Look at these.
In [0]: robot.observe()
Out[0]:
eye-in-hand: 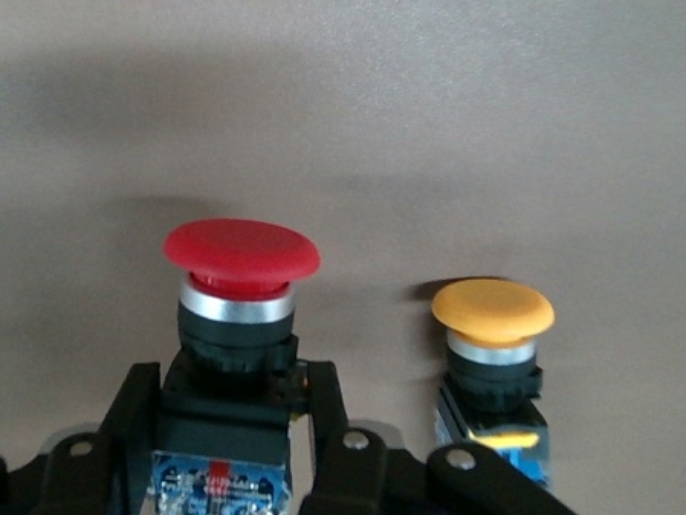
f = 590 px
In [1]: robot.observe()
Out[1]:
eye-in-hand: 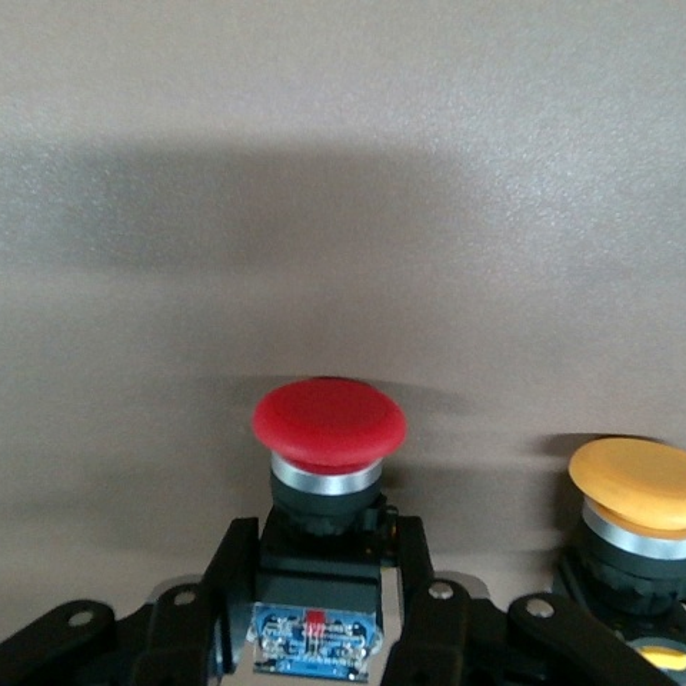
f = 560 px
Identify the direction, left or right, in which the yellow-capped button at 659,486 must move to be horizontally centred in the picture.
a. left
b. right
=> a. left
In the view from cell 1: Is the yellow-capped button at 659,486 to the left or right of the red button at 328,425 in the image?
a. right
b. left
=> a. right
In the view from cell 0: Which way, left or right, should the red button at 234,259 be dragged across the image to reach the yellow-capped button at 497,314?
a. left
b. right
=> b. right
